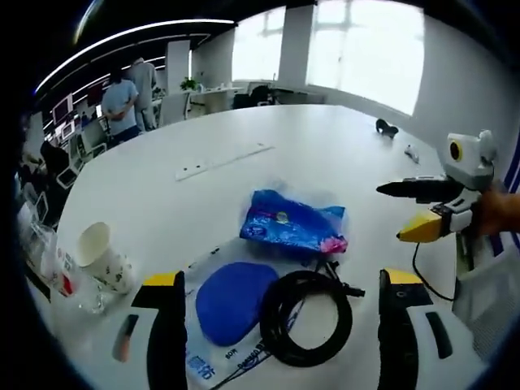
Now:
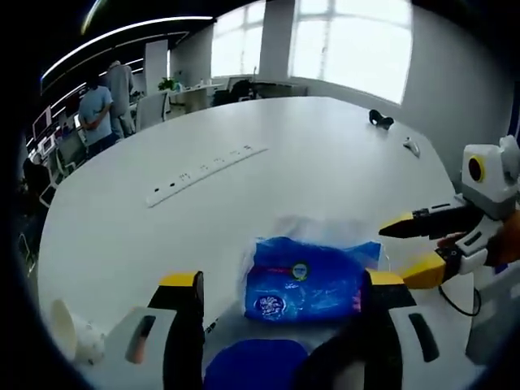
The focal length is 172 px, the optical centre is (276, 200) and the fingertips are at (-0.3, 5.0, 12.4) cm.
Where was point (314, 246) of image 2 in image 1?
[294, 201]
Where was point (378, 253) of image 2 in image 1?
[342, 214]
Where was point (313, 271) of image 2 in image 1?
[291, 219]
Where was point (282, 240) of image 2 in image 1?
[271, 192]
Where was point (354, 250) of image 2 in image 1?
[324, 210]
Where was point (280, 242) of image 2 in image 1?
[270, 193]
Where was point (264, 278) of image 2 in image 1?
[257, 216]
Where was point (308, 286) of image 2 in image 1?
[286, 227]
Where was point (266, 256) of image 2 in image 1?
[260, 201]
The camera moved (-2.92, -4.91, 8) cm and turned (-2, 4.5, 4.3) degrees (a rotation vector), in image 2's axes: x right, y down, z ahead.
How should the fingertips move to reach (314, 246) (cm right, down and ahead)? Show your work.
Match in image 1: (294, 201)
Lens distortion: small
Without the rotation = (294, 201) rotated by (2, -4.5, -4.3) degrees = (280, 194)
Shift in y = 194 - 246 = -52 px
Pixels from centre = 194 - 200 = -6 px
Depth = (focal length * move down - pixels from centre * move ahead) / shift = (172 * (-4.91) - (-6) * 8) / (-52) = (-844.52 - (-48)) / (-52) = -796.52 / (-52) = 15.3 cm
Right of the camera: about 3.6 cm
Down from the camera: about 4.3 cm
From the fingertips = (right, down, depth) - fingertips = (3.6, 4.3, 15.3) - (-0.3, 5.0, 12.4) = (3.9, -0.7, 2.9) cm
Is that point where the fingertips would close? no
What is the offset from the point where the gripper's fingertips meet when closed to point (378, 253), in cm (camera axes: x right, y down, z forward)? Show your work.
Match in image 1: (342, 214)
Lens distortion: too large to triangulate
Depth by eye: about 14.8 cm
Right of the camera: about 10.5 cm
Down from the camera: about 5.5 cm
From the fingertips = (right, down, depth) - fingertips = (10.5, 5.5, 14.8) - (-0.3, 5.0, 12.4) = (10.8, 0.5, 2.4) cm
Is that point where the fingertips would close? no
